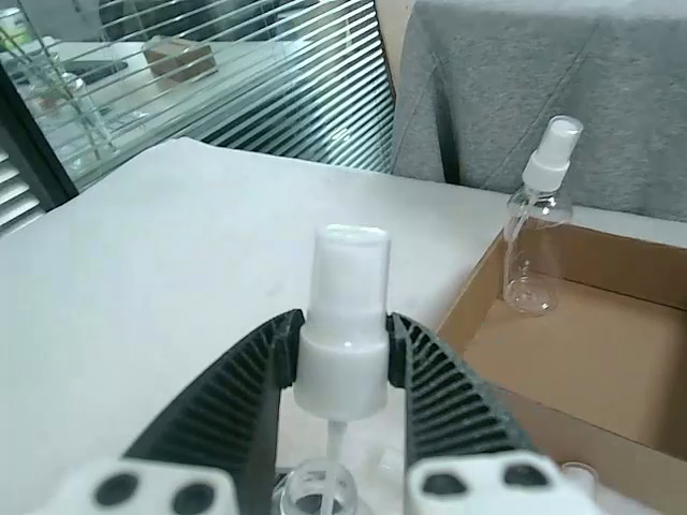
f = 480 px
Measured from the camera, the spot at pixel [121, 330] is 46.4 centimeters away.
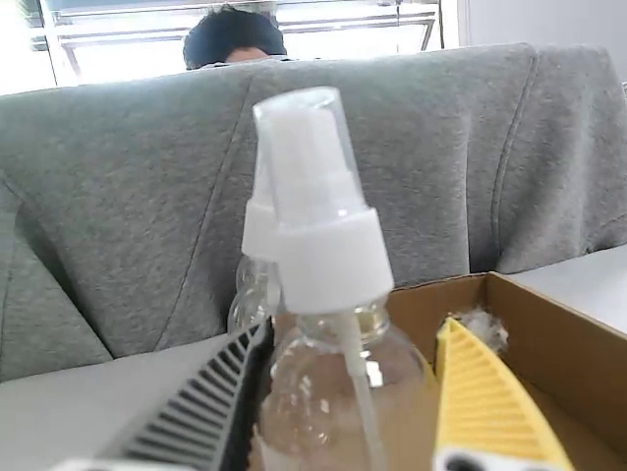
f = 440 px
Measured from the camera, the spot at pixel [92, 268] is 31.0 centimeters away.
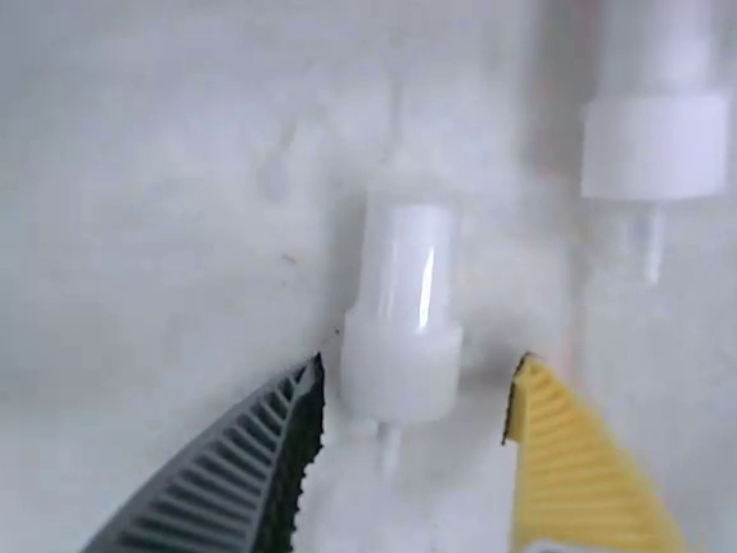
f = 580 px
Measured from the camera, the spot at pixel [705, 25] is 11.5 centimeters away.
